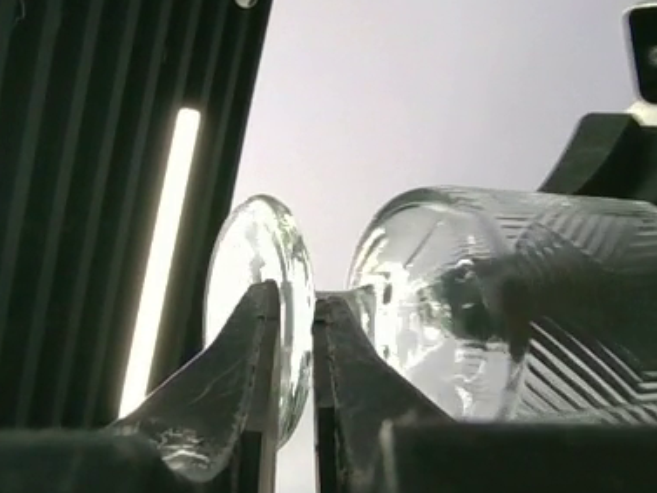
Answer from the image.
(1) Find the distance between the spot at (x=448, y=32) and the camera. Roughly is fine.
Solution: 0.83 metres.
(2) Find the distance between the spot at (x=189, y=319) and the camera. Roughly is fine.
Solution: 2.68 metres.
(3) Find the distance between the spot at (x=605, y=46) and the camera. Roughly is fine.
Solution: 0.77 metres.
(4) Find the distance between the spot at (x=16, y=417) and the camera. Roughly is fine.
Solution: 2.09 metres.
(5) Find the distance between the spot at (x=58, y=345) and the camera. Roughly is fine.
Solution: 2.17 metres.
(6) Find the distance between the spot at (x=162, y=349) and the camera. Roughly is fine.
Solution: 2.58 metres.
